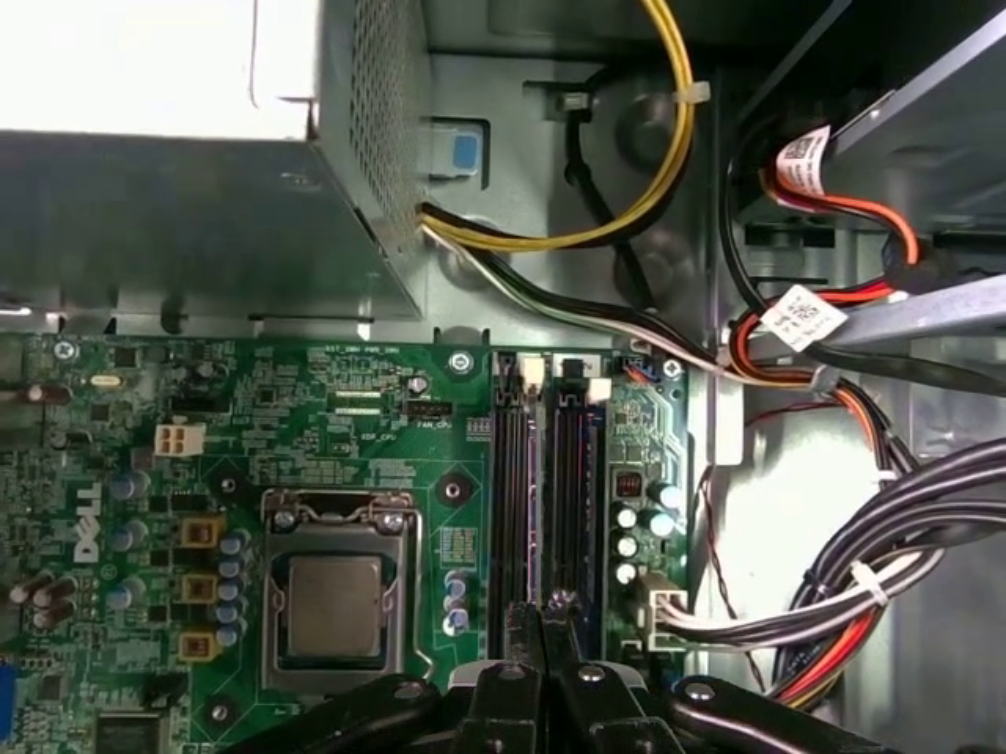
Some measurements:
Jaw opening for the square silver processor socket?
0.030 m.
How far from the camera would you say the motherboard at <253, 527> is?
0.208 m.
